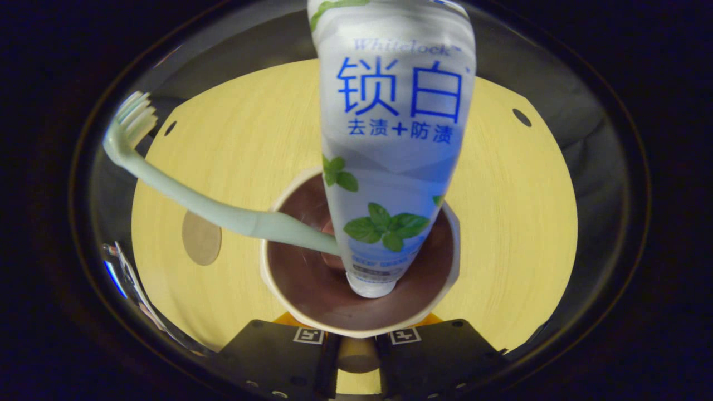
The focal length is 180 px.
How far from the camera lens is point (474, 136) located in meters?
0.184

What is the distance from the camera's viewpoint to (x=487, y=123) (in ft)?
0.618

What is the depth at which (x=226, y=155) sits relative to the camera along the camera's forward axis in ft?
0.585

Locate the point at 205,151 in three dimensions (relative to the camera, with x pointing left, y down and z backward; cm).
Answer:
(21.3, -10.8, -17.9)

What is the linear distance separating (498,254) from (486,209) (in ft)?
0.211

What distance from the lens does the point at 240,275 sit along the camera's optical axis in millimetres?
162

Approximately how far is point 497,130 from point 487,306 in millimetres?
286

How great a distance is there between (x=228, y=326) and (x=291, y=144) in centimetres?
27.3

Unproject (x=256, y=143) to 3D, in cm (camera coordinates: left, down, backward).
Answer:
(11.8, -10.2, -18.0)

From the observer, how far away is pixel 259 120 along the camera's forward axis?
185 millimetres

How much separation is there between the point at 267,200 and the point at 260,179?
0.098 feet

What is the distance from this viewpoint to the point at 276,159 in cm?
17.8

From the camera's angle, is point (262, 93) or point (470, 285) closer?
point (470, 285)

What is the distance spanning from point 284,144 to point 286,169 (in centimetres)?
3.6

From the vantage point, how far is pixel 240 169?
0.577ft

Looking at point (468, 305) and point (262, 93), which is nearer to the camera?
point (468, 305)

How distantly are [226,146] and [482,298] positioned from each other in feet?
1.268

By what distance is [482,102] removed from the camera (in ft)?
0.641

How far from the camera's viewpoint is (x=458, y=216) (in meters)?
0.171

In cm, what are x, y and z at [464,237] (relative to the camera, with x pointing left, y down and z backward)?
(-11.5, 2.3, -16.8)
